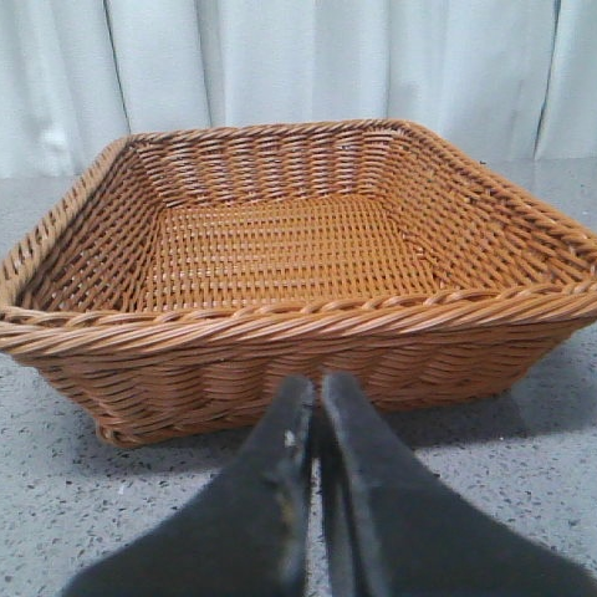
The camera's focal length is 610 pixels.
end effector tip to the empty brown wicker basket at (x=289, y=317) distance ... 3.3 inches
